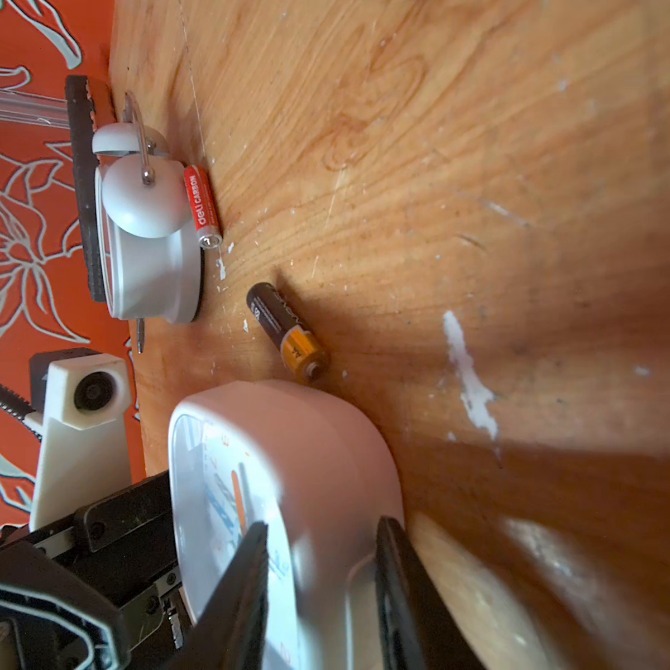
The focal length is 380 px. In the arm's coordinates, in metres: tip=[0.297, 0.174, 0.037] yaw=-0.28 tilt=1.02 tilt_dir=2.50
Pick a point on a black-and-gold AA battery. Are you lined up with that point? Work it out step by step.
Black-and-gold AA battery: at (306, 357)
Going straight down, the gripper lands at: (328, 541)
Offset right in the image ≈ -0.039 m
Offset up in the image ≈ 0.036 m
Image right, in the arm's axes = (cos(yaw), sin(yaw)) = (cos(-0.28), sin(-0.28)) = (0.961, -0.276)
Image up, in the arm's axes = (-sin(yaw), cos(yaw)) = (0.276, 0.961)
Move = offset right × image right + offset up × image up = -0.039 × (0.961, -0.276) + 0.036 × (0.276, 0.961) = (-0.028, 0.045) m
Goal = tip + move = (0.297, 0.174) + (-0.028, 0.045) = (0.269, 0.219) m
Length of the move = √((-0.028)² + 0.045²) = 0.053 m
Lined up (within 0.02 m)? 0.053 ≥ 0.02, so no
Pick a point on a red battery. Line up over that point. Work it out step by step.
Red battery: at (201, 203)
Going straight down, the gripper lands at: (328, 541)
Offset right in the image ≈ -0.159 m
Offset up in the image ≈ 0.097 m
Image right, in the arm's axes = (cos(yaw), sin(yaw)) = (cos(-0.28), sin(-0.28)) = (0.961, -0.276)
Image up, in the arm's axes = (-sin(yaw), cos(yaw)) = (0.276, 0.961)
Move = offset right × image right + offset up × image up = -0.159 × (0.961, -0.276) + 0.097 × (0.276, 0.961) = (-0.126, 0.137) m
Goal = tip + move = (0.297, 0.174) + (-0.126, 0.137) = (0.171, 0.311) m
Length of the move = √((-0.126)² + 0.137²) = 0.186 m
Lined up already (within 0.02 m)? 0.186 ≥ 0.02, so no
